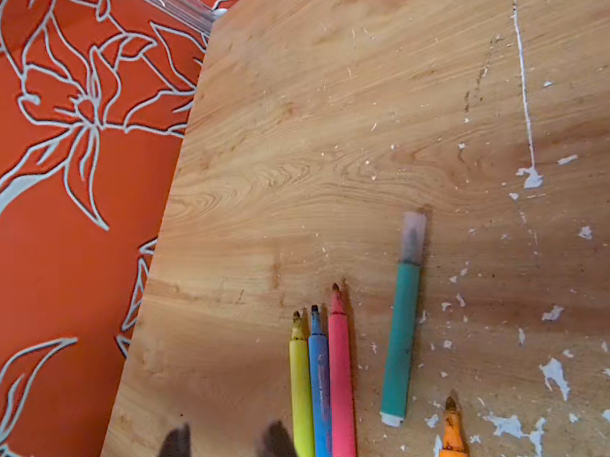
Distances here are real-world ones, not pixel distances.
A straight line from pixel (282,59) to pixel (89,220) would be 37.9cm long.
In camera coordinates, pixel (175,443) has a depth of 9.6cm.
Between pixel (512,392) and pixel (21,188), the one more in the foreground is pixel (512,392).
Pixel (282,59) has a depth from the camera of 60.1cm.
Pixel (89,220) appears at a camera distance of 71.3cm.
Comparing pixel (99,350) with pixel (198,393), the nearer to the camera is pixel (198,393).
